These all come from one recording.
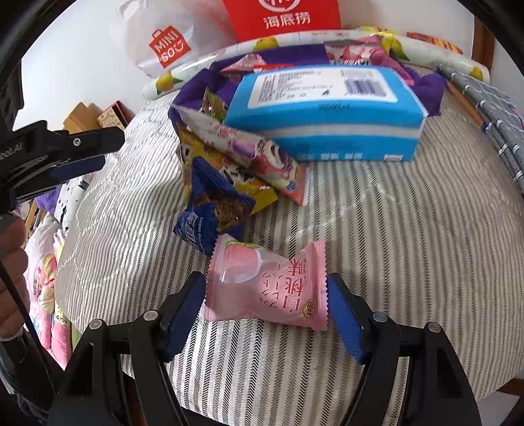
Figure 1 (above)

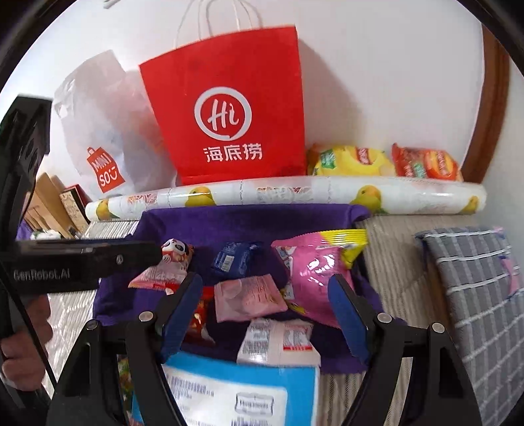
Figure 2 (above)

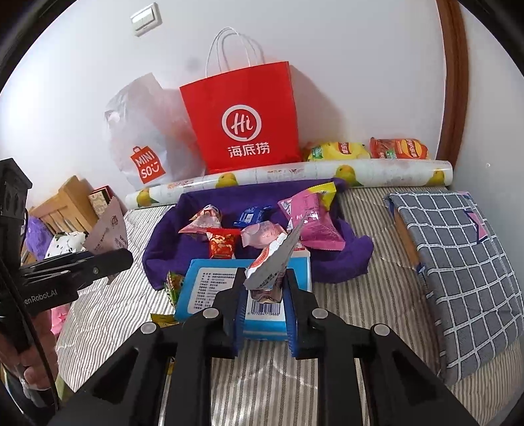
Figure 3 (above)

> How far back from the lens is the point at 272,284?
104 millimeters
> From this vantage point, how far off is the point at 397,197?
314 millimeters
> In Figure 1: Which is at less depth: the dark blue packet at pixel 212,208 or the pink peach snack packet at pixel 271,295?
The pink peach snack packet
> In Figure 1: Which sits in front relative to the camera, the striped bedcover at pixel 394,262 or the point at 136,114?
The striped bedcover at pixel 394,262
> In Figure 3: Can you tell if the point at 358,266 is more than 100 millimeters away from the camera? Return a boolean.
True
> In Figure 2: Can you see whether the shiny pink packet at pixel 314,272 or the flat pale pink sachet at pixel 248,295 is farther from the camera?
The flat pale pink sachet
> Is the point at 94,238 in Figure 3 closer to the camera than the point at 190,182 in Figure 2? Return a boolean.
True
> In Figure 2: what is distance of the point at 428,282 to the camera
192 millimeters
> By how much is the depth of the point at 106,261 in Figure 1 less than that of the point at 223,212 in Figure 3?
242 millimeters
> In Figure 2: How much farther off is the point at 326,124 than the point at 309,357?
234 millimeters
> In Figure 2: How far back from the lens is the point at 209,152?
311 millimeters
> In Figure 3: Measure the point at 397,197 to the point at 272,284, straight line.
326 millimeters
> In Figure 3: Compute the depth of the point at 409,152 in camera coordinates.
412 millimeters
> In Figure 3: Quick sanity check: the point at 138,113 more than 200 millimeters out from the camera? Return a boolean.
True
